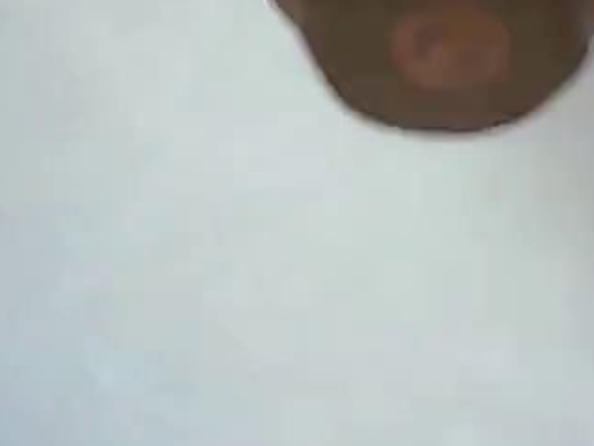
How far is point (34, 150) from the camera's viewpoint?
0.491ft

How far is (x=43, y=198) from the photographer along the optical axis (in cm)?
15.6

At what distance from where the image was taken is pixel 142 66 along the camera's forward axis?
143mm

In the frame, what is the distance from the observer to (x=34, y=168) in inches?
5.98

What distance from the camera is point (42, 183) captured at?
0.506 feet

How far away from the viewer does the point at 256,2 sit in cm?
13.9

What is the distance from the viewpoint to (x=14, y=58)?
0.138 metres

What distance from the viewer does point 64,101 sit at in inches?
5.70

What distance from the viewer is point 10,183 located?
0.503 feet
